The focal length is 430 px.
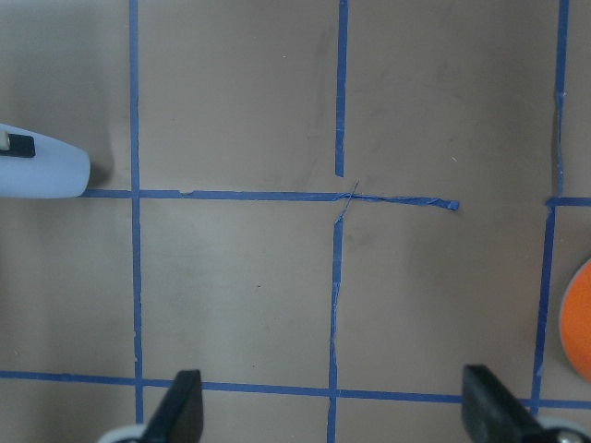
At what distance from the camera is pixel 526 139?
1.568 ft

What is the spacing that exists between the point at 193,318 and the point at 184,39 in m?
0.333

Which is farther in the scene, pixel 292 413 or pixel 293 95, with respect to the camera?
pixel 292 413

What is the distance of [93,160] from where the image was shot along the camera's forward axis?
0.518 meters

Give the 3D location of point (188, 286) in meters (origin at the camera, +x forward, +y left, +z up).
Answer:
(0.524, 0.132, -0.078)

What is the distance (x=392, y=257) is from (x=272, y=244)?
142mm

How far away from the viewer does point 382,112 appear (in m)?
0.487

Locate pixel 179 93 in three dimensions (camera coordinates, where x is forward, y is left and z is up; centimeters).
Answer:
(50.3, 13.7, 15.2)

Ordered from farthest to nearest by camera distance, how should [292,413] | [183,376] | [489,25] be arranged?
[292,413] > [489,25] > [183,376]

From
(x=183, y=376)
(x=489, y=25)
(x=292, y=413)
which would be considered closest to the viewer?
(x=183, y=376)

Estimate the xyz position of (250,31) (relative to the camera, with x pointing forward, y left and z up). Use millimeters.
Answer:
(490, 53, 219)

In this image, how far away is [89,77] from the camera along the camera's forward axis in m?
0.509

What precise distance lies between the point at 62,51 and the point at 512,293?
0.602m

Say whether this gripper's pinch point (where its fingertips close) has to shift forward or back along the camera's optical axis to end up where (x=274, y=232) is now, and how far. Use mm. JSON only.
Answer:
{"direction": "forward", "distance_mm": 349}

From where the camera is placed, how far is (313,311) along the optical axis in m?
0.515

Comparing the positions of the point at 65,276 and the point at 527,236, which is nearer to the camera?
the point at 527,236

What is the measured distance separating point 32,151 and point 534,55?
533 millimetres

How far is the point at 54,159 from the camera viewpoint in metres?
0.448

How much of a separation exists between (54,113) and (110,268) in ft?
0.649

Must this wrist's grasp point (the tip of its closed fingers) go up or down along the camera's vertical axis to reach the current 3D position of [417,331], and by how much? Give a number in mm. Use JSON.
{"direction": "down", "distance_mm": 71}

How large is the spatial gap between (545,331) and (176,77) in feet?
1.711

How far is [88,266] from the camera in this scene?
20.91 inches

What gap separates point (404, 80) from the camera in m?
0.482

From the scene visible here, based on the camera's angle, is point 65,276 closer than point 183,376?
No

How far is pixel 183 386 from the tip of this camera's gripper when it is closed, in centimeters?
5.5

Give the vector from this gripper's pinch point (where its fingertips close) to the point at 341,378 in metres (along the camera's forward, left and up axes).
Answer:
(0.360, -0.042, -0.131)

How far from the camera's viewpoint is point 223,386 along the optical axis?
533 mm
